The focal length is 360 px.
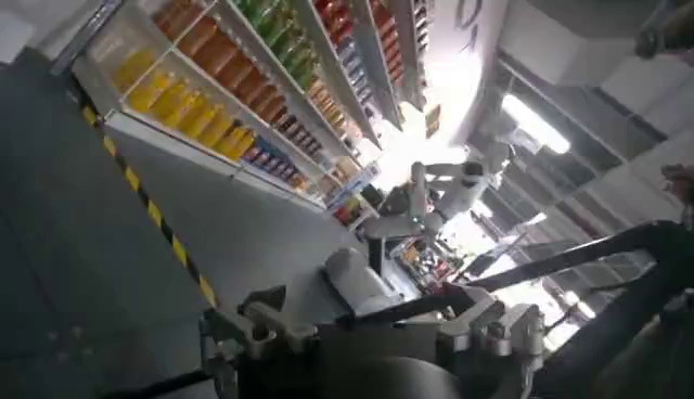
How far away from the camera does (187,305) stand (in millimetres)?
1062

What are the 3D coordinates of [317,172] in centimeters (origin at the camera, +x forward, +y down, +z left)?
(376.0, -35.2, 35.7)

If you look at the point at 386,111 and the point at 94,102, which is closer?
the point at 94,102

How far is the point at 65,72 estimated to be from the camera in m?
1.468

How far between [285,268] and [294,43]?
48.46 inches

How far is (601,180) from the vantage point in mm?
5051

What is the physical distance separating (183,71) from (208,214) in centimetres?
68.1

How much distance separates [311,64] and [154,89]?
943mm

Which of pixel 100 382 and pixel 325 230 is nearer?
pixel 100 382

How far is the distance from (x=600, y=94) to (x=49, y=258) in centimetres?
554.8

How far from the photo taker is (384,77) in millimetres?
2841

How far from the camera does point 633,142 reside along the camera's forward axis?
4330mm

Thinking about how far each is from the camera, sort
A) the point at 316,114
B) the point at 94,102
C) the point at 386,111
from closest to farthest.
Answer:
the point at 94,102
the point at 316,114
the point at 386,111

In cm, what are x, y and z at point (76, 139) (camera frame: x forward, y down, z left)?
(124.3, -23.5, 96.2)

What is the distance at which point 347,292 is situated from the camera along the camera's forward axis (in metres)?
2.346

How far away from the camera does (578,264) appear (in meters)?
0.479

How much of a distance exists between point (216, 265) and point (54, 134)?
67.7 centimetres

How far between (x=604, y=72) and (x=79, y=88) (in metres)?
4.793

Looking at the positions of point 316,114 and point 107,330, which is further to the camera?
point 316,114

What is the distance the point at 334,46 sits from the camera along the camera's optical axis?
2154mm

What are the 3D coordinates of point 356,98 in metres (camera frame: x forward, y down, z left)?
(2.765, -0.835, -0.037)

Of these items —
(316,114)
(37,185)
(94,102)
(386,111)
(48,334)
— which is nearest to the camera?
(48,334)

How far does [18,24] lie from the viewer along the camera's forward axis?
117.7cm
